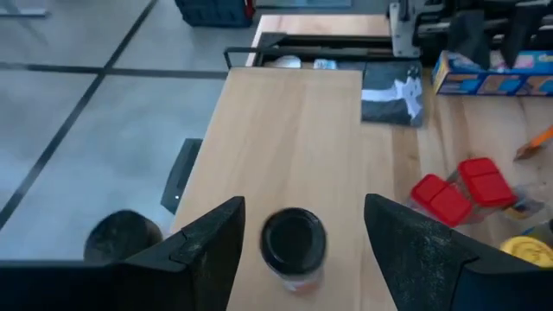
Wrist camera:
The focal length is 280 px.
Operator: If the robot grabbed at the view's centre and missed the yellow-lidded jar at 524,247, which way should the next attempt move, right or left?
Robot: right
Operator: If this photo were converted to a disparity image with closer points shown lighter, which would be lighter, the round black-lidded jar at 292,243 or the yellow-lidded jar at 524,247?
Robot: the round black-lidded jar
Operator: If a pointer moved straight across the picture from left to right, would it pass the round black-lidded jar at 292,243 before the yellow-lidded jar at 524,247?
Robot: yes
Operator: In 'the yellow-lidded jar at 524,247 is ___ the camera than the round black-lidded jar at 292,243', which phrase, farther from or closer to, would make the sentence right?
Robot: farther from
